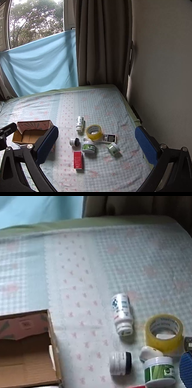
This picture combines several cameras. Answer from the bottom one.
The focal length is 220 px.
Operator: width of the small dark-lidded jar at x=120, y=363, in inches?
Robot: Looks like 1.9 inches.
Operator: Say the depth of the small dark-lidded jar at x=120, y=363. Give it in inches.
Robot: That's 17.8 inches.
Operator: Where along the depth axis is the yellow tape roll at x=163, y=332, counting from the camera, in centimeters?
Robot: About 55.0 centimeters.
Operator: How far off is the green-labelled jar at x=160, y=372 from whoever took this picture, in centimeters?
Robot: Close to 42.3 centimeters.
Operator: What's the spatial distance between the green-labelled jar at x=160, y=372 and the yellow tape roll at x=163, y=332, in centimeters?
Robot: Roughly 14.8 centimeters.
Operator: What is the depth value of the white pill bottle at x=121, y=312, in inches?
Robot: The white pill bottle at x=121, y=312 sits about 21.3 inches away.
